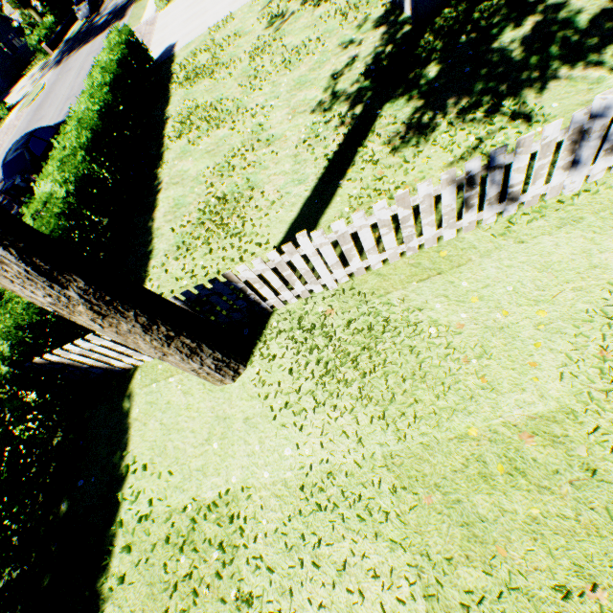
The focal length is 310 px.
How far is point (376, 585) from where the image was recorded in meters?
3.12

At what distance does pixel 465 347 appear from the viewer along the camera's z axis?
12.5ft

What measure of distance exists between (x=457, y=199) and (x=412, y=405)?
3259 millimetres

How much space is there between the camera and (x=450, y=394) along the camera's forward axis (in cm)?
364

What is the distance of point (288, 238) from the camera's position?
5.93 metres

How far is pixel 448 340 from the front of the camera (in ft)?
12.9

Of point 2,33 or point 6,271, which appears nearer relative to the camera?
point 6,271

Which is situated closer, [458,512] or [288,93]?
[458,512]

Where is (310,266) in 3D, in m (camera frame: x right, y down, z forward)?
(0.08, -0.70, 5.38)

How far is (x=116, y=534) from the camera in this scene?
4512mm

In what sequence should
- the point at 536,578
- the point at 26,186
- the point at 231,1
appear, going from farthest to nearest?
the point at 231,1 > the point at 26,186 > the point at 536,578

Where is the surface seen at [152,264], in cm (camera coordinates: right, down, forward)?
(-369, -100, 735)

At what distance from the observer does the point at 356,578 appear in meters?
3.21

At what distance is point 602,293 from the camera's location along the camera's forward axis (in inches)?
138

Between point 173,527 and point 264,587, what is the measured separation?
156 centimetres

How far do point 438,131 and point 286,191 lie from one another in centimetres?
310

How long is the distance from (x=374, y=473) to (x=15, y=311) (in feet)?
21.2

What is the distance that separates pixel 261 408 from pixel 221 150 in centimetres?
733

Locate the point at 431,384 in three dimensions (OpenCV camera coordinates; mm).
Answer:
(1536, 959, 3766)

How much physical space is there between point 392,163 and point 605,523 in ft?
18.4

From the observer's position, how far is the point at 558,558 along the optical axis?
272 cm

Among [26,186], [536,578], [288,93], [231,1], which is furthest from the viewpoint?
[231,1]

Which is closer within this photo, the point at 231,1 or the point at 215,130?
the point at 215,130
